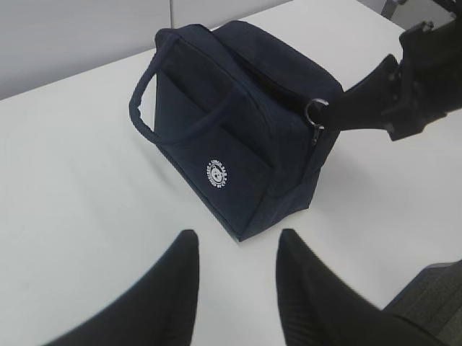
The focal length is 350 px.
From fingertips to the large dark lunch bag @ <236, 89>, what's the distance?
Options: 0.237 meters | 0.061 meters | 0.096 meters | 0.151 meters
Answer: 0.237 meters
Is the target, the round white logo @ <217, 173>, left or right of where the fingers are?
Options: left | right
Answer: left
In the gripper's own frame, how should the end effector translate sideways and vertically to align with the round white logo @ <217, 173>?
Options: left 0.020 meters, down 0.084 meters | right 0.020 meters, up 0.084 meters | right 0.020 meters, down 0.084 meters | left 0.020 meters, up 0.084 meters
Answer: left 0.020 meters, down 0.084 meters
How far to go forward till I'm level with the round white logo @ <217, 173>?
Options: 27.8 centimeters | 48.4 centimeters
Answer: 27.8 centimeters
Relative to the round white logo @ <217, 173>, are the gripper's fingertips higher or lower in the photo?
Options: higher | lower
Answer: lower
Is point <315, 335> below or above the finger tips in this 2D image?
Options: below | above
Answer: below
